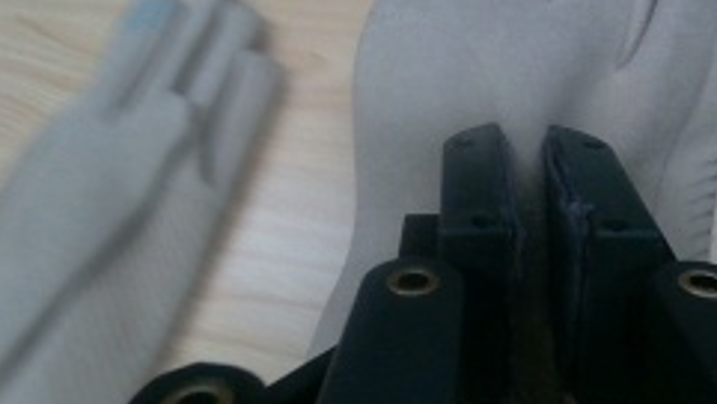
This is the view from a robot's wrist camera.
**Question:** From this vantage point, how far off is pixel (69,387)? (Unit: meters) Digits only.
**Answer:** 0.205

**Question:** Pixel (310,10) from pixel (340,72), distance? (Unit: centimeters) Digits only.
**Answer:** 3.8

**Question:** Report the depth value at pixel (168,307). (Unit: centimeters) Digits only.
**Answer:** 21.1

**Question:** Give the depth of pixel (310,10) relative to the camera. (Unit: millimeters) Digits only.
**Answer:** 267

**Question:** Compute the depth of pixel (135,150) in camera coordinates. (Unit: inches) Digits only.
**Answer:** 8.6

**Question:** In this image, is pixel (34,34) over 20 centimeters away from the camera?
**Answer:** Yes

